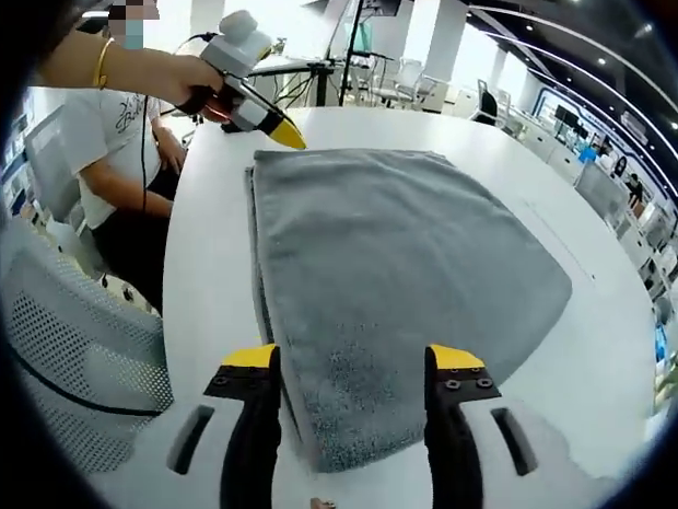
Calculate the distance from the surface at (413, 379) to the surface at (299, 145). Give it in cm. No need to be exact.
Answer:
28 centimetres
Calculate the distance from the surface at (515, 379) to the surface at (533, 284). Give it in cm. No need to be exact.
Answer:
13 centimetres
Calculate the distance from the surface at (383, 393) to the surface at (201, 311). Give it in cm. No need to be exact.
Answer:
15 centimetres
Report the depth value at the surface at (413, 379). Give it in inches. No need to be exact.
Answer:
6 inches
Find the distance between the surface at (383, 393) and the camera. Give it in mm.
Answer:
136 millimetres
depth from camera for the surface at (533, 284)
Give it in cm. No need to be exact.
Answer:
21 centimetres
